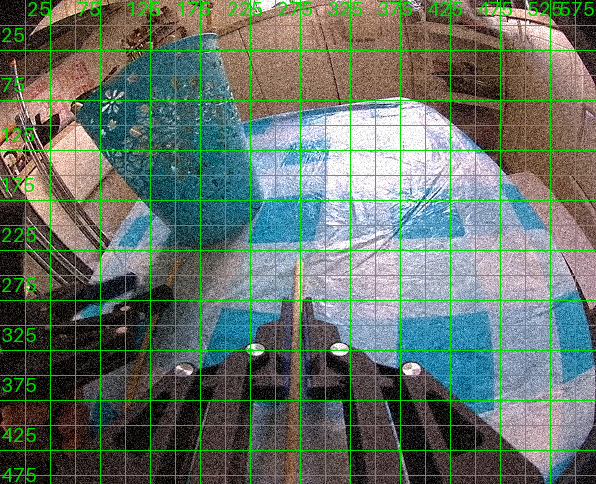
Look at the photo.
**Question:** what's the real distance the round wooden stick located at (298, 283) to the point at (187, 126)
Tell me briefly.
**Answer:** Close to 126 millimetres.

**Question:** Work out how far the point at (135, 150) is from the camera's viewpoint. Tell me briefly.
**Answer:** Somewhere near 111 millimetres.

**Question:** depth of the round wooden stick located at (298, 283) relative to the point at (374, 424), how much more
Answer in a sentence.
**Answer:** The round wooden stick located at (298, 283) is farther by 99 millimetres.

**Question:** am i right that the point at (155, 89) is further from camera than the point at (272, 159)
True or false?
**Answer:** false

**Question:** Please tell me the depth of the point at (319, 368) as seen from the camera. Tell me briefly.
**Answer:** 74 millimetres, roughly.

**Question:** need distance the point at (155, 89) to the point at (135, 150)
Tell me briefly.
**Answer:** About 42 millimetres apart.

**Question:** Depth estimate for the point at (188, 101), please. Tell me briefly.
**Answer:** Depth: 110 millimetres.

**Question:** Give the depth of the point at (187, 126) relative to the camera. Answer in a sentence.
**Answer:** That's 120 millimetres.

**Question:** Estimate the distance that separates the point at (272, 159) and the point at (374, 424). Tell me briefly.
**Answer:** Best guess: 278 millimetres.

